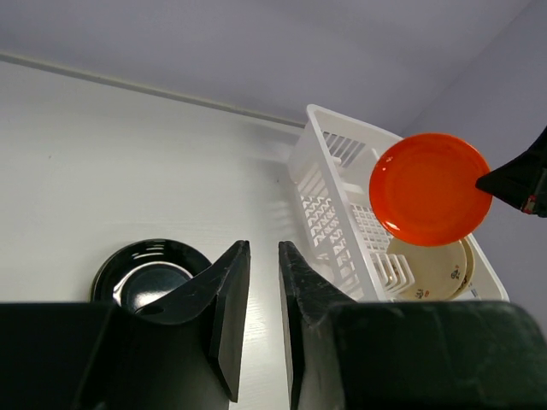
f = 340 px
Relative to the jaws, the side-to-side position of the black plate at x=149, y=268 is 151 millimeters to the left.
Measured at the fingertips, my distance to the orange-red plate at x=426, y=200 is 384 millimeters.
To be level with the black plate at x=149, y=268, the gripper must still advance 123 millimeters.
